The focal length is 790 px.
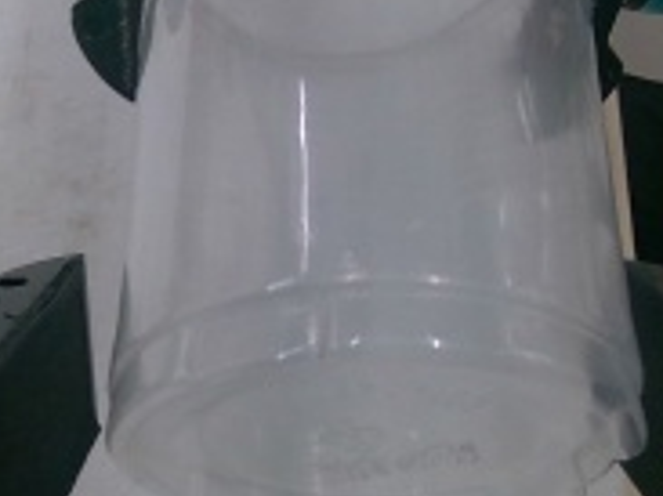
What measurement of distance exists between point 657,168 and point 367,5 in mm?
314

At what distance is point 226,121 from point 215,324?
0.068ft

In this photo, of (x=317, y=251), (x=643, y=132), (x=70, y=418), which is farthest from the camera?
(x=643, y=132)

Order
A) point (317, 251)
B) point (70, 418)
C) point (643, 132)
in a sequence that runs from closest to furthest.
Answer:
point (317, 251)
point (70, 418)
point (643, 132)

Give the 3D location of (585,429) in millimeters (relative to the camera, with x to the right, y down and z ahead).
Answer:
(26, 19, 82)

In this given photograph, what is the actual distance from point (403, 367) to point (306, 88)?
0.028 meters

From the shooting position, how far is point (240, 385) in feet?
0.235

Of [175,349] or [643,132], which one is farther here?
[643,132]

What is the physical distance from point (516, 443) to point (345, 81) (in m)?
0.042

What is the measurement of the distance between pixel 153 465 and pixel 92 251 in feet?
0.438

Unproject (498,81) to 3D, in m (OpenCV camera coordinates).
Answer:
(0.016, -0.016, 0.080)

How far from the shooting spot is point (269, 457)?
86 mm

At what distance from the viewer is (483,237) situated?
75 millimetres

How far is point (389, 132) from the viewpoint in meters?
0.076

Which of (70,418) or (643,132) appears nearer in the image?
(70,418)

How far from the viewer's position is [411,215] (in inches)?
2.89

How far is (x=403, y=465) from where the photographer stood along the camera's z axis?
0.089 meters

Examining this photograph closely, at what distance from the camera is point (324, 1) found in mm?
79

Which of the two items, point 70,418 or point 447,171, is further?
point 70,418

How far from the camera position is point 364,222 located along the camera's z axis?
0.238ft

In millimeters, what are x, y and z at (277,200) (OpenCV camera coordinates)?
(-5, -4, 74)

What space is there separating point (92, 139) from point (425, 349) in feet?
0.562

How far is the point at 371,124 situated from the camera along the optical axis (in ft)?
0.249
